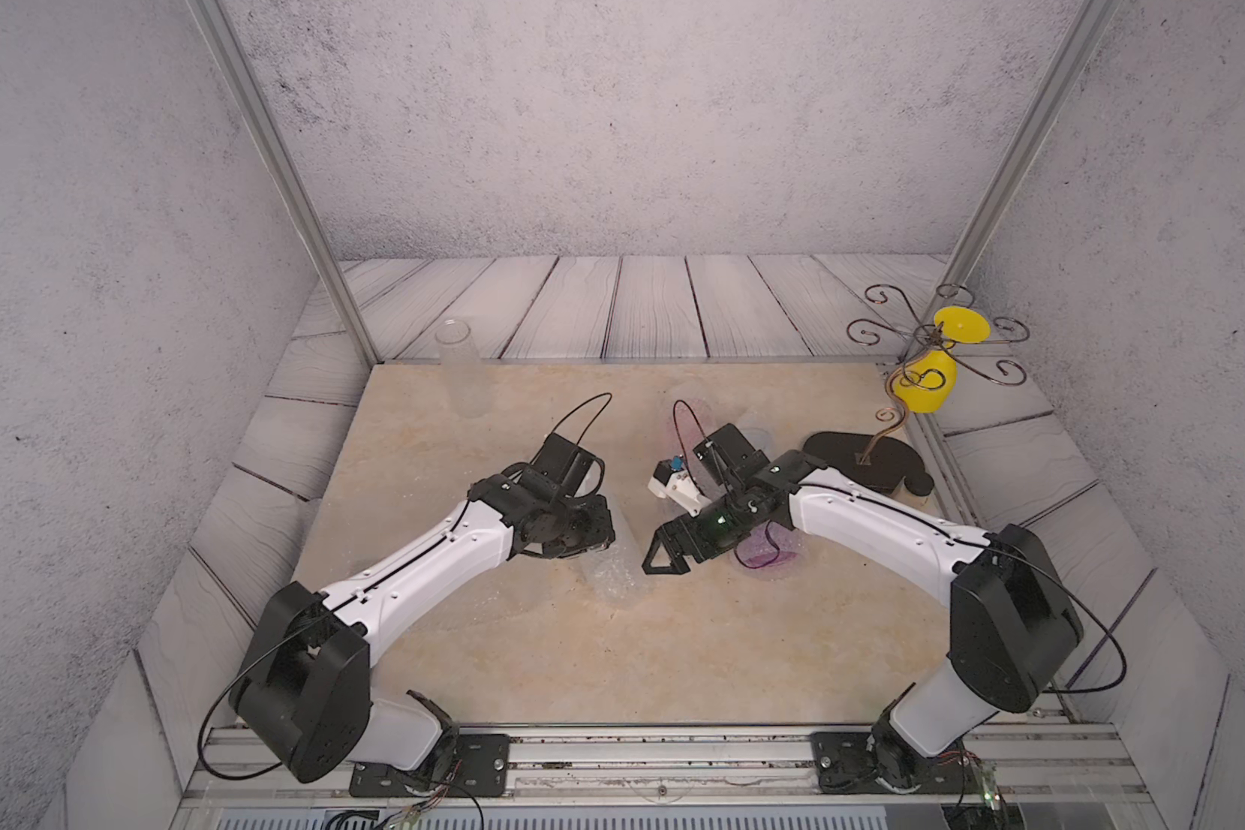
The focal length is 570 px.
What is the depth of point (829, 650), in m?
0.846
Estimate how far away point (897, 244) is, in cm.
105.8
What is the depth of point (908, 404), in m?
0.936
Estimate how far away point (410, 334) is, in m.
1.221
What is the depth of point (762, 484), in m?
0.628
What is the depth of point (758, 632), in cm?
86.6
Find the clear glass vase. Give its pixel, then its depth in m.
(466, 376), 1.188 m
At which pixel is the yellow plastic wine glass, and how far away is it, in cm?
(924, 386), 74.7 cm
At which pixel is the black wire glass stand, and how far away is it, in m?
(927, 353), 0.843 m
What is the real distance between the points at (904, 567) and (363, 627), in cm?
46.3
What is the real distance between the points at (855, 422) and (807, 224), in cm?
40.0
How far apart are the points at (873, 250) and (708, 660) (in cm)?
79.3
